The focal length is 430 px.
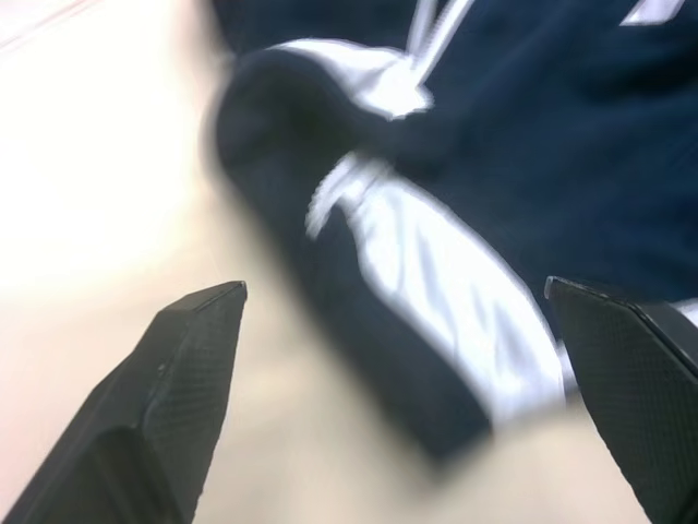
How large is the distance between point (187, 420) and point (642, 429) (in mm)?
73

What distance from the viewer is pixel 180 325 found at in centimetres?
7.1

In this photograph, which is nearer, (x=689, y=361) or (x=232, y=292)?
(x=689, y=361)

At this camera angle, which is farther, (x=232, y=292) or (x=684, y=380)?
(x=232, y=292)

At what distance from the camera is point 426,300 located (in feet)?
0.445

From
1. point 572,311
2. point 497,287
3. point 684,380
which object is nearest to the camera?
point 684,380

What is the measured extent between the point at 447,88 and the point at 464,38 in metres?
0.026

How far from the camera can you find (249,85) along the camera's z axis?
15.6 centimetres

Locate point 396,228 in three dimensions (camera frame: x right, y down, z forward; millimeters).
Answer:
(16, -12, 148)

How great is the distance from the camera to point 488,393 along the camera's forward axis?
123 millimetres

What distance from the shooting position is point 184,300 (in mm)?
86

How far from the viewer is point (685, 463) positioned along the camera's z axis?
0.060 m

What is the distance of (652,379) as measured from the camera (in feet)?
0.217

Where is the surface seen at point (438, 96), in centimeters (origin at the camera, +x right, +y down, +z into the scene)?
(3.4, -6.3, 16.1)

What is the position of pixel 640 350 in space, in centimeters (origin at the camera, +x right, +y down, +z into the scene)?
(4.7, 1.4, 6.9)

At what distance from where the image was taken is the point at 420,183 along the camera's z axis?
6.14 inches

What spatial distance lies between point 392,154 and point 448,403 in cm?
8.6

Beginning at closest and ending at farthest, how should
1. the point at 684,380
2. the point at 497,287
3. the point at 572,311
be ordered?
the point at 684,380
the point at 572,311
the point at 497,287

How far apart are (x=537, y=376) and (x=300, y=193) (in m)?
0.097

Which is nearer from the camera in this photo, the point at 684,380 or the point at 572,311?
the point at 684,380

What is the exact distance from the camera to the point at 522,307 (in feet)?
0.439

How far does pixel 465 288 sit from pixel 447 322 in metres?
0.014

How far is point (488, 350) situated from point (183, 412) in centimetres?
9.1
